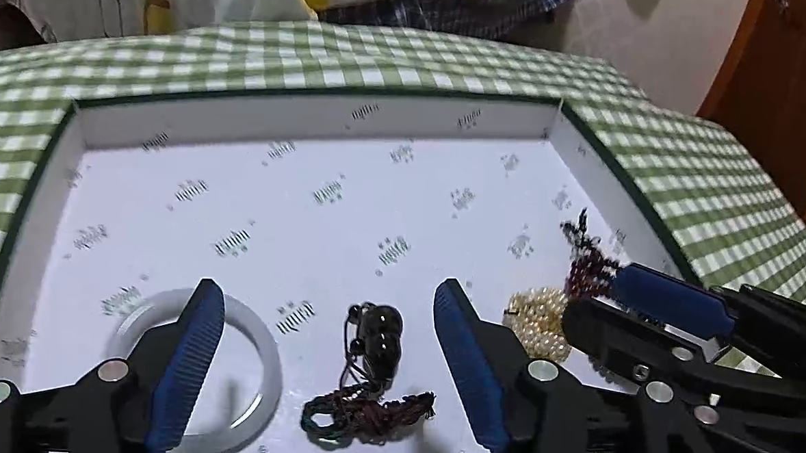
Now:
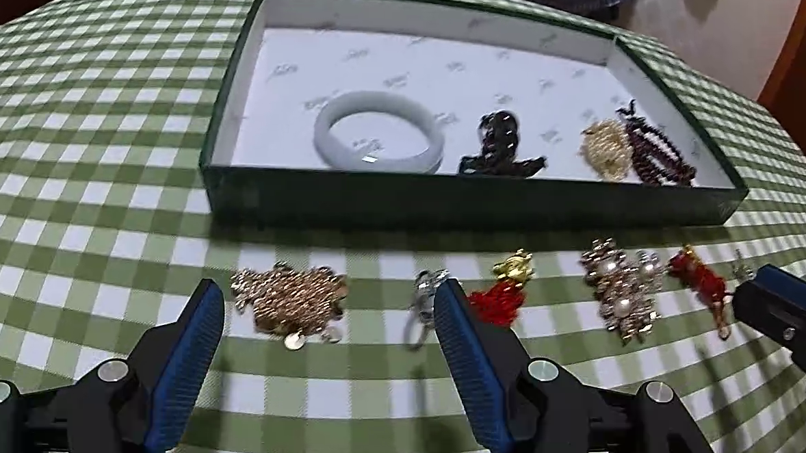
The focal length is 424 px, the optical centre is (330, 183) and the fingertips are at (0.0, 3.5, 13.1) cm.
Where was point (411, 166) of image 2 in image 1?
[227, 440]
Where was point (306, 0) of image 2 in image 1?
[127, 111]
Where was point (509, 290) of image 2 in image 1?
out of view
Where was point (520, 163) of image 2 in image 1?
[395, 404]
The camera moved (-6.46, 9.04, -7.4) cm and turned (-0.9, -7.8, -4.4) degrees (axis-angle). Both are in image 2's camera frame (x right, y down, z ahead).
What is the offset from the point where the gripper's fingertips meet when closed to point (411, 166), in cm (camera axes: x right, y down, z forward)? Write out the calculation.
Match in image 1: (227, 440)
Lens distortion: too large to triangulate
Estimated depth ≈ 20.5 cm
Right of the camera = (x - centre x) × depth / focal length = (411 - 330) × 20.5 / 424 = 3.9 cm
Down from the camera = (y - centre y) × depth / focal length = (166 - 183) × 20.5 / 424 = -0.8 cm
From the fingertips = (right, down, depth) - fingertips = (3.9, -0.8, 20.5) - (0.0, 3.5, 13.1) = (3.9, -4.3, 7.4) cm
Between the fingers? no
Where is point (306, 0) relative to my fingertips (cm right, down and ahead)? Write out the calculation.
Match in image 1: (127, 111)
Lens distortion: too large to triangulate
Estimated depth ≈ 31.0 cm
Right of the camera ≈ -1.9 cm
Down from the camera ≈ -14.4 cm
From the fingertips = (right, down, depth) - fingertips = (-1.9, -14.4, 31.0) - (0.0, 3.5, 13.1) = (-1.9, -17.9, 17.9) cm
Between the fingers? no
